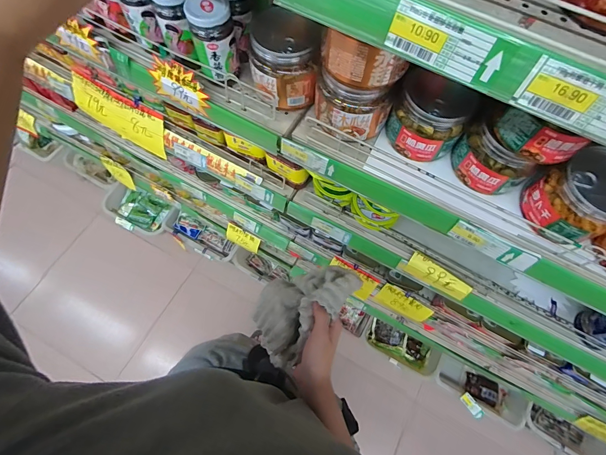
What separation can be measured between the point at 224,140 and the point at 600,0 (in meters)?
0.60

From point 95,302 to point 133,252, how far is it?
282 mm

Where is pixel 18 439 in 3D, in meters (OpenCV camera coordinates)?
(-0.145, 0.108, 0.171)

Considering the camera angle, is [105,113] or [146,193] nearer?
[105,113]

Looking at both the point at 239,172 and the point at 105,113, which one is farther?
the point at 105,113

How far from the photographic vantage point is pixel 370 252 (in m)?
0.81

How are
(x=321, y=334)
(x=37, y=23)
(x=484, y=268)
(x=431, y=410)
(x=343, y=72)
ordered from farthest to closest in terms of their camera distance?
(x=431, y=410)
(x=484, y=268)
(x=321, y=334)
(x=343, y=72)
(x=37, y=23)

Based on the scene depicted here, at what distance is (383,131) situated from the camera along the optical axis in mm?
493

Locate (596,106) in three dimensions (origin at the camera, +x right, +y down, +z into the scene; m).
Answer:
(0.218, -0.090, 0.235)

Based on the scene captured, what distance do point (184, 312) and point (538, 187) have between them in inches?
58.11

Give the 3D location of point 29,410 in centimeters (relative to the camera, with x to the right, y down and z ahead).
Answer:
(-15.2, 10.2, 18.7)

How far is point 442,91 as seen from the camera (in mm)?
465

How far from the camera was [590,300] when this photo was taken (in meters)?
0.44

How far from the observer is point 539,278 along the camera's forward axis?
46.3 cm

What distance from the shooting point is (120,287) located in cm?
159.6

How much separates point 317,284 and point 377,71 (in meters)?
0.28

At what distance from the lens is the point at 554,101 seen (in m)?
0.25

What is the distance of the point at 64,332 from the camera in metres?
1.51

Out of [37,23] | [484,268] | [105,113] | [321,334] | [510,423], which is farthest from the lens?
[510,423]

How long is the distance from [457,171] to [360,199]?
0.21 metres

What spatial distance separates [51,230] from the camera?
1508 mm

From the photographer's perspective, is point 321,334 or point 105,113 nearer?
point 321,334

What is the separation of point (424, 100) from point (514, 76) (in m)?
0.24
